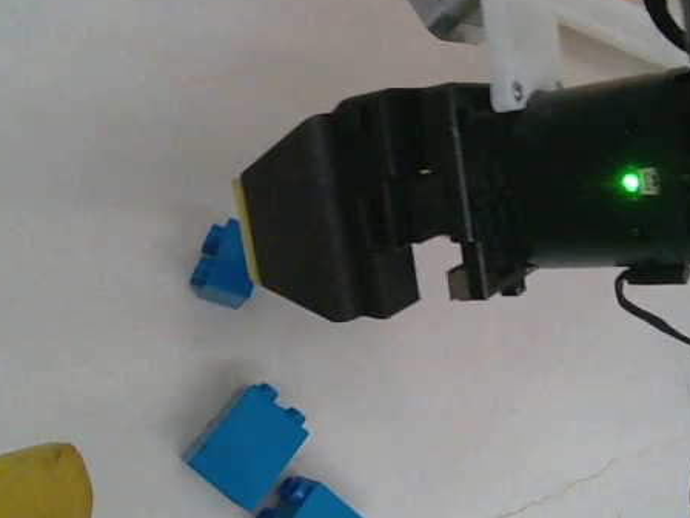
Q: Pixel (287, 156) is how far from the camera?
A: 17.1 cm.
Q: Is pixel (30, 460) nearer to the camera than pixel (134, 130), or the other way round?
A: Pixel (30, 460).
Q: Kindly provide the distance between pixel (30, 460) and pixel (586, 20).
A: 39.7 cm.
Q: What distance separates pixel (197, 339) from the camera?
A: 27.9 cm.
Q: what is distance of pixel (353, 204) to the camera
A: 16.9 cm.
